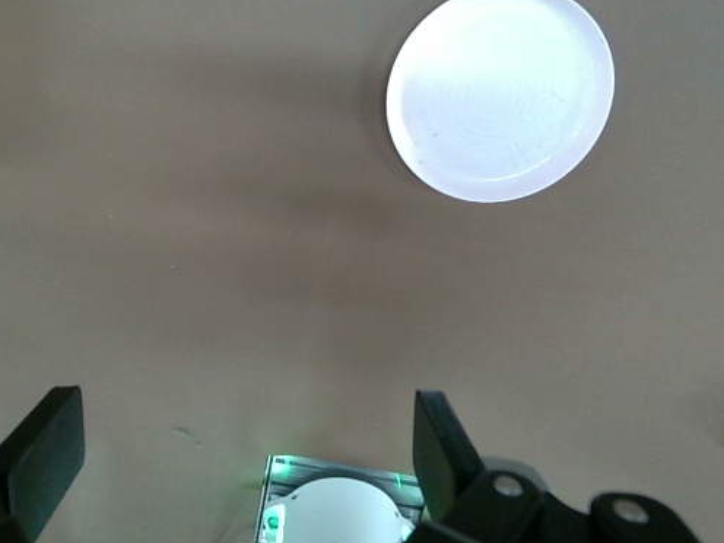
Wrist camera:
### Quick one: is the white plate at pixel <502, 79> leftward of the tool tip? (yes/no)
No

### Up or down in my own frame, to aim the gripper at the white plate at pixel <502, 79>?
Up

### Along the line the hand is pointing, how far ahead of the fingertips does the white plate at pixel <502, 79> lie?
12.9 inches

